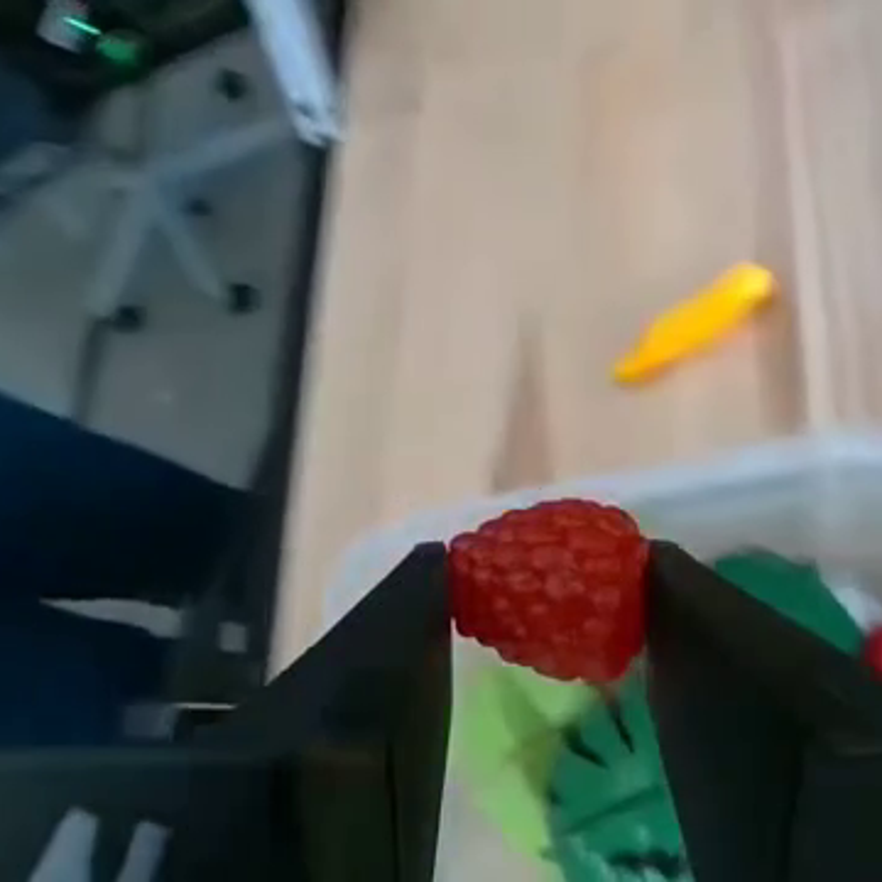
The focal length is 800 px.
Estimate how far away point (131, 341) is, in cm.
186.9
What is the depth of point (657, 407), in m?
0.293
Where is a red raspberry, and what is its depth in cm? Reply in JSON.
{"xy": [547, 564], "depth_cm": 9.9}
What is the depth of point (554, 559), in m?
0.099
